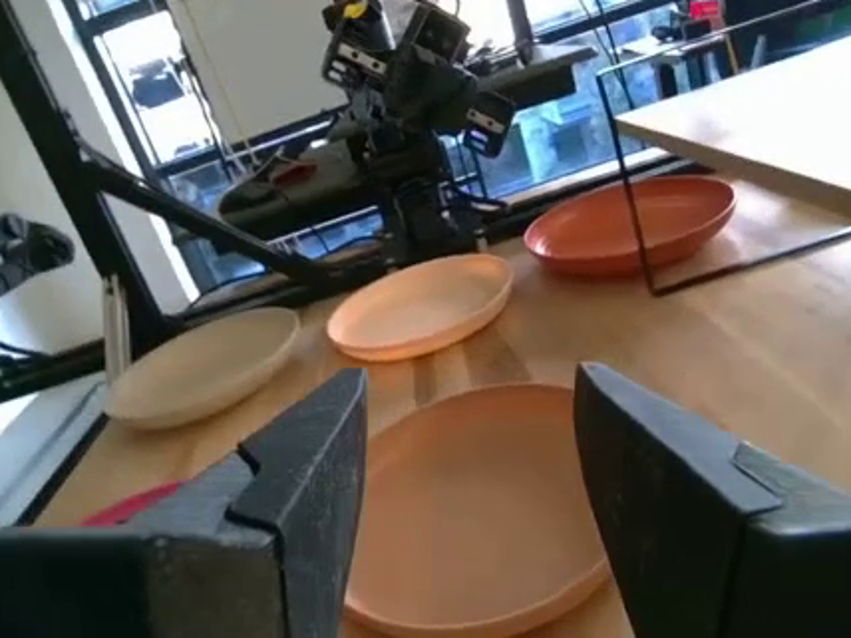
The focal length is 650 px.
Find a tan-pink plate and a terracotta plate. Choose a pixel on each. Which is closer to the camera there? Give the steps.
Tan-pink plate: pixel (432, 303), depth ~ 65.1 cm
Terracotta plate: pixel (482, 559), depth ~ 32.3 cm
Comparison: 32.3 < 65.1
Closer: terracotta plate
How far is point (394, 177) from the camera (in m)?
0.733
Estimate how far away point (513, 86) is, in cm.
103.4
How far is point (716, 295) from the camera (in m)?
0.491
